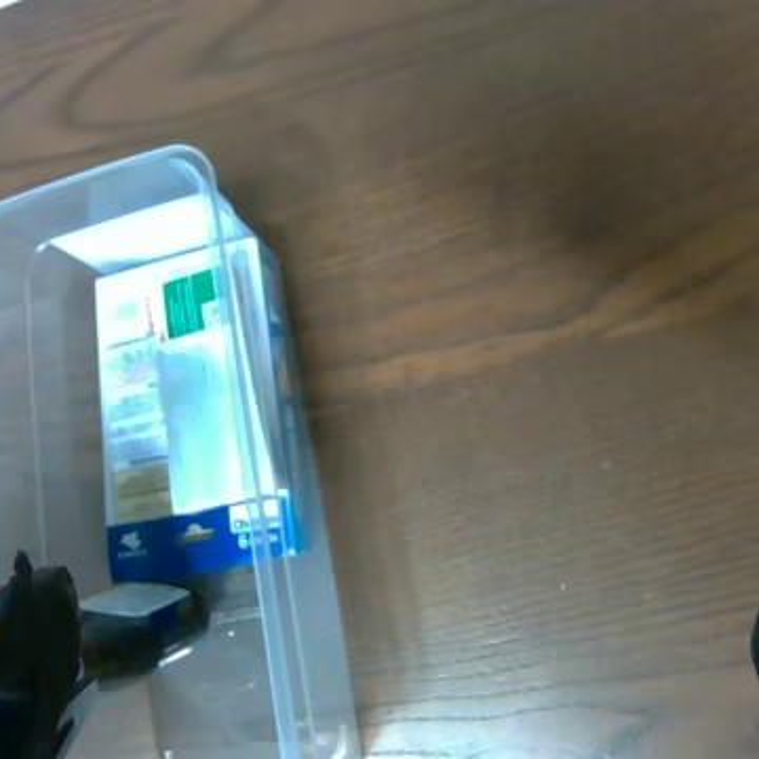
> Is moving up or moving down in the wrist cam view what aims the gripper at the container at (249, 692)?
down
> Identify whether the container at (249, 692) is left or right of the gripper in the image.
left
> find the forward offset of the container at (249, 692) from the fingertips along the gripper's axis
about 0.183 m
